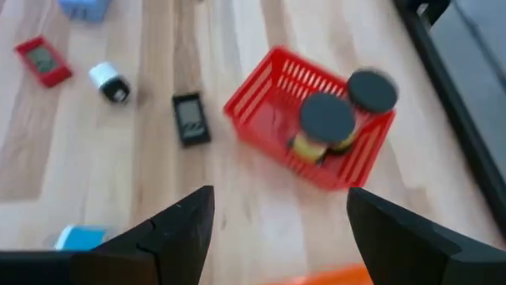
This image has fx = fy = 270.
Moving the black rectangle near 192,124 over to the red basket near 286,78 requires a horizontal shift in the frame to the right.
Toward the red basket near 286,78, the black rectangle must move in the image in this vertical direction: up.
